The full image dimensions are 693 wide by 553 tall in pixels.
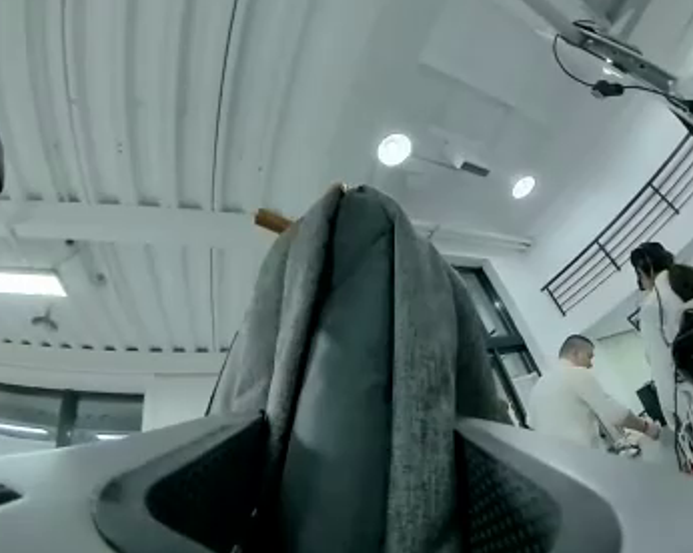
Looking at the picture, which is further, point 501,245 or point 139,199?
point 501,245

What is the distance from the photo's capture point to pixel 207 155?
53.85 inches

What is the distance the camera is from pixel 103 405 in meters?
2.69

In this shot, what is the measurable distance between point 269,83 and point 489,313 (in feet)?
17.86

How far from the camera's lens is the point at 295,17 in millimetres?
969

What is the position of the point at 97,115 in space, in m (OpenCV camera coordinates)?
(-1.145, -0.718, 1.039)

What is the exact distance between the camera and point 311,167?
1.55 metres

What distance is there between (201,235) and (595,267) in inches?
245.41

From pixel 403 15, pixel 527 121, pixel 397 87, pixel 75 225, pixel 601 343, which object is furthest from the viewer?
pixel 601 343

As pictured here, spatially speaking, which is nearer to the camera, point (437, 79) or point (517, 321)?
point (437, 79)

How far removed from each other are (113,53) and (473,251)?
19.767 ft

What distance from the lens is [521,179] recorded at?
16.372 feet

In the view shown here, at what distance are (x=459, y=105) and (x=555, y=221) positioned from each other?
3569mm

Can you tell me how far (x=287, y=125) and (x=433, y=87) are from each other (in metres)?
3.05

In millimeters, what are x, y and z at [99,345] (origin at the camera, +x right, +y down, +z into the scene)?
(-2376, 690, 2421)

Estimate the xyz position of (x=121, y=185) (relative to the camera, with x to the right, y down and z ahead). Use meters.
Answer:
(-1.198, -0.469, 1.346)

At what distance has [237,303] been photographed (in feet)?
7.85

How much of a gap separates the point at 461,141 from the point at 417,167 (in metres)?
0.79

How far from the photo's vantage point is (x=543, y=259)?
19.074ft

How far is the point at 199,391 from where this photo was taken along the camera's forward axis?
2.80m

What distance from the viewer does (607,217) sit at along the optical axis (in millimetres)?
4390

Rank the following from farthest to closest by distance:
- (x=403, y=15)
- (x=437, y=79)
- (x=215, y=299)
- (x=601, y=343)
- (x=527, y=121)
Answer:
(x=601, y=343)
(x=527, y=121)
(x=437, y=79)
(x=215, y=299)
(x=403, y=15)

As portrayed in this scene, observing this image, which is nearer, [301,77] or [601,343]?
[301,77]
